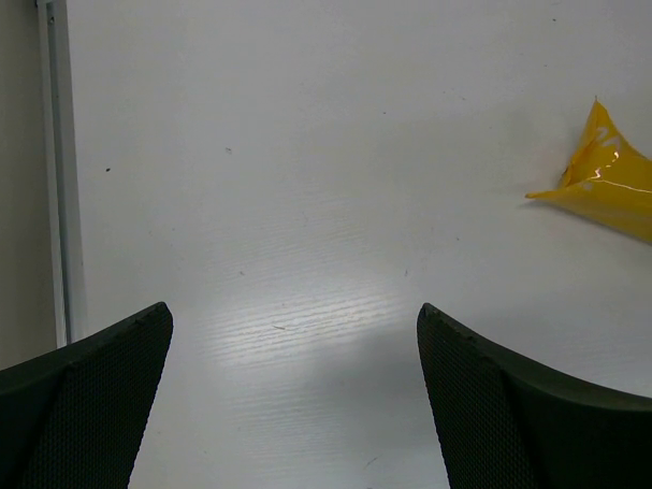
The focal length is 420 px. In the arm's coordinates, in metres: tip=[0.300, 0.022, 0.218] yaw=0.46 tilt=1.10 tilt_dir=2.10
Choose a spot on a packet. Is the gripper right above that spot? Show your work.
Packet: pixel (605, 185)
Spot straight below the gripper: (336, 335)
Gap right in the picture ≈ 0.204 m
Gap up in the picture ≈ 0.109 m
Picture right, in the arm's axes = (cos(yaw), sin(yaw)) = (cos(0.46), sin(0.46)) = (0.896, 0.444)
Picture up, in the arm's axes = (-sin(yaw), cos(yaw)) = (-0.444, 0.896)
Move = gap right × picture right + gap up × picture up = 0.204 × (0.896, 0.444) + 0.109 × (-0.444, 0.896) = (0.134, 0.188) m
Target = tip + move = (0.300, 0.022) + (0.134, 0.188) = (0.434, 0.210) m
Distance to move = √(0.134² + 0.188²) = 0.231 m
Lined up (within 0.02 m)? 0.231 ≥ 0.02, so no
